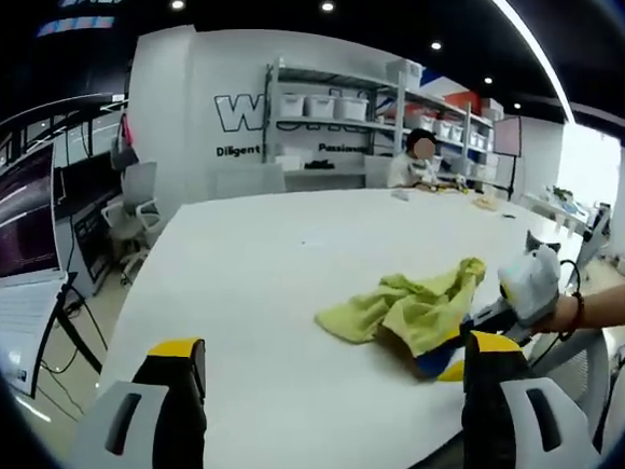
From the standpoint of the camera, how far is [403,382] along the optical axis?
10.09 inches

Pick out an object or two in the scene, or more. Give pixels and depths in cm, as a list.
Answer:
- white table (302, 279): 49.8 cm

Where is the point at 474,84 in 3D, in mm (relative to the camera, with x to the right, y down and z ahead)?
(3321, -3188, 3100)

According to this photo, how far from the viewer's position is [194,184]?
244.9cm

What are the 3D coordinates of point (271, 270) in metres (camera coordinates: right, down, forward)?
(-0.098, 0.083, 0.528)

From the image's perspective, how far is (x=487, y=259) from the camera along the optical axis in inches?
22.14

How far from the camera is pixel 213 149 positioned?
240.5cm

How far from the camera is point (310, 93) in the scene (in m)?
2.553

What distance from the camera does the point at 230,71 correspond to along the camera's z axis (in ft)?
6.880

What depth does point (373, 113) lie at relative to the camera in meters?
2.856

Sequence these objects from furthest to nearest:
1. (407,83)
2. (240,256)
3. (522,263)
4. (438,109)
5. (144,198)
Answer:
1. (438,109)
2. (407,83)
3. (144,198)
4. (240,256)
5. (522,263)

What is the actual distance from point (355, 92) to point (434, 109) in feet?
4.782

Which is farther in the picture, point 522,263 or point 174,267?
point 174,267

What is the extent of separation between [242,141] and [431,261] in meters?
2.562

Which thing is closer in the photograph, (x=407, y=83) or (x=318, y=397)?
(x=318, y=397)

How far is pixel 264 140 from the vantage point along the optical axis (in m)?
2.601

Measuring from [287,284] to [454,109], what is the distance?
3.660 meters

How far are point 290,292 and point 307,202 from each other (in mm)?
653
